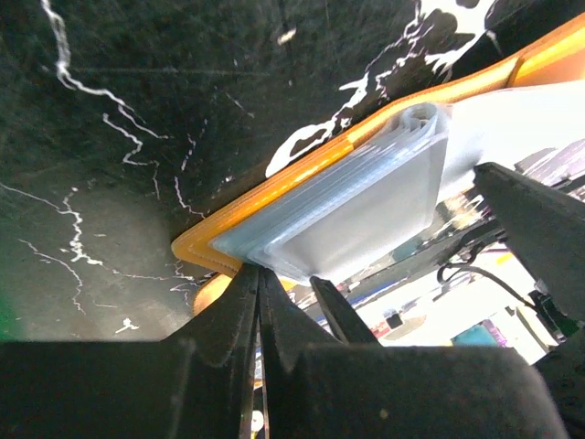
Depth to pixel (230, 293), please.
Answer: roughly 10.8 cm
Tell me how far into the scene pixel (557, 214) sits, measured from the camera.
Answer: roughly 14.1 cm
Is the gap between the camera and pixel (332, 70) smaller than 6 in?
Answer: yes
